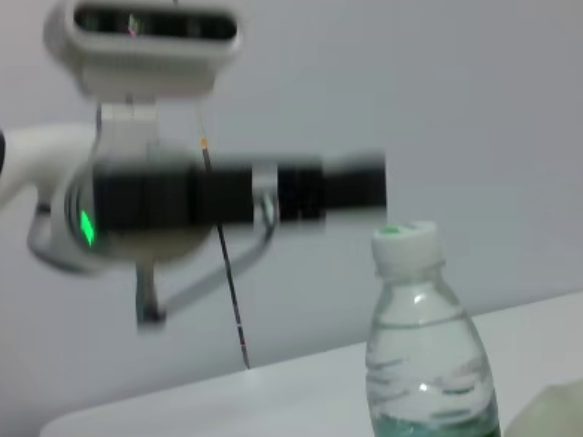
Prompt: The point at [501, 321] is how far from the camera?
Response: 0.866 m

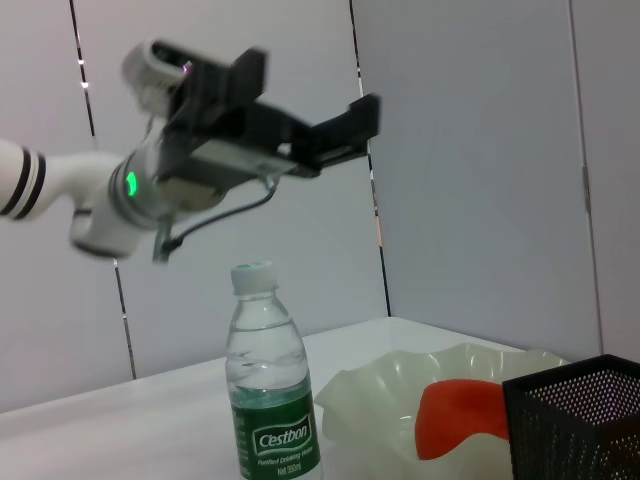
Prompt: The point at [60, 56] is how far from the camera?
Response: 0.804 m

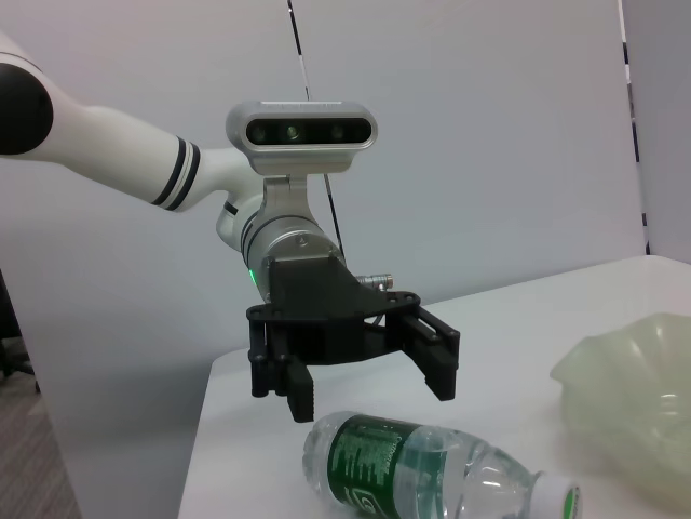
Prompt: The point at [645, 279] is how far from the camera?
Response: 0.793 m

